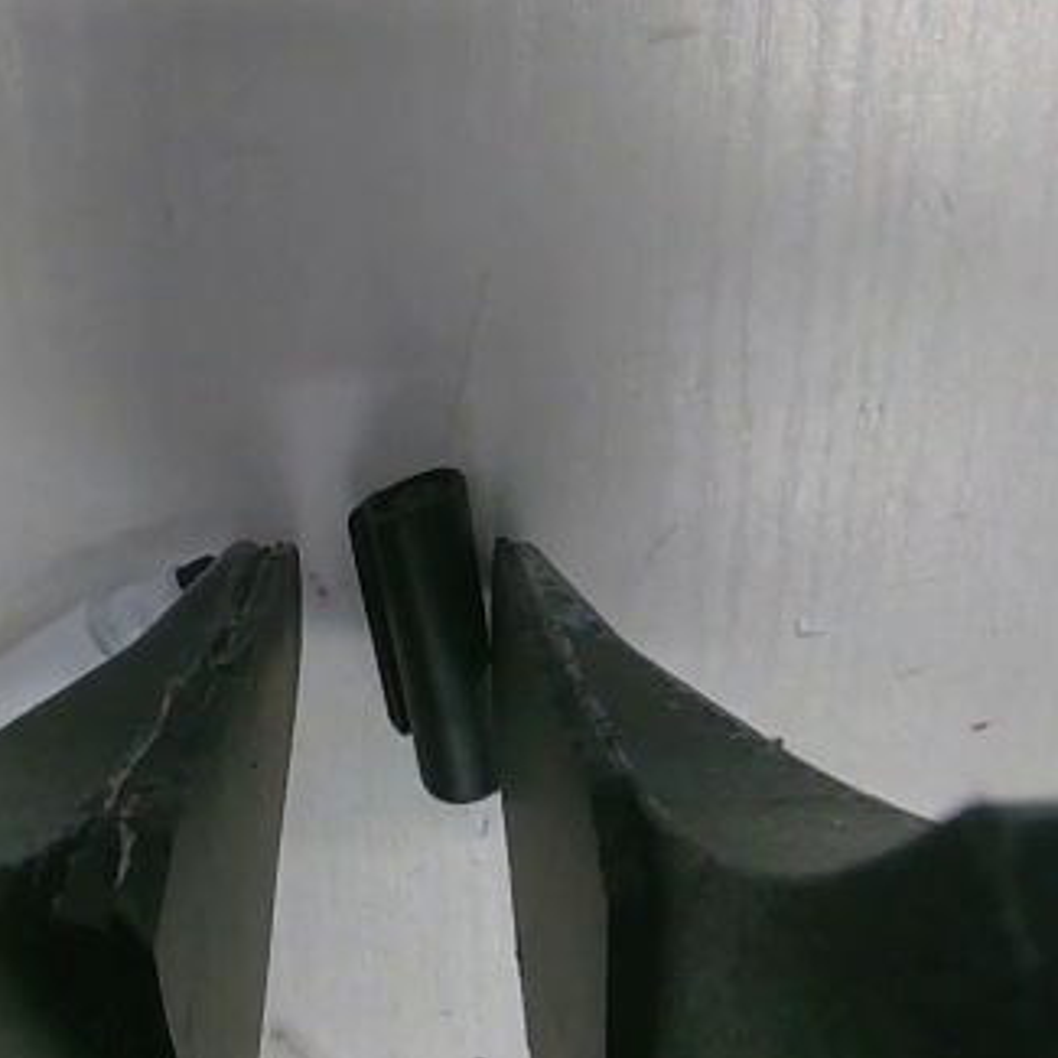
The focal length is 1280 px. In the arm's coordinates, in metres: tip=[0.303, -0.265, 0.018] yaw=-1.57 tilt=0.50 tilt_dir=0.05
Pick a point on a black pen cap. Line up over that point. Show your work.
Black pen cap: pixel (424, 636)
Where the gripper would land: (389, 570)
Offset right in the picture: about 0.004 m
Offset up in the picture: about -0.007 m
Picture right, in the arm's axes = (cos(yaw), sin(yaw)) = (cos(-1.57), sin(-1.57)) = (0.001, -1.000)
Picture up, in the arm's axes = (-sin(yaw), cos(yaw)) = (1.000, 0.001)
Move = offset right * picture right + offset up * picture up = 0.004 * (0.001, -1.000) + (-0.007) * (1.000, 0.001) = (-0.007, -0.004) m
New position = tip + move = (0.303, -0.265) + (-0.007, -0.004) = (0.296, -0.269) m
Length of the move = sqrt((-0.007)^2 + (-0.004)^2) = 0.008 m
Lined up before moving (within 0.02 m)? 0.008 < 0.02, so yes
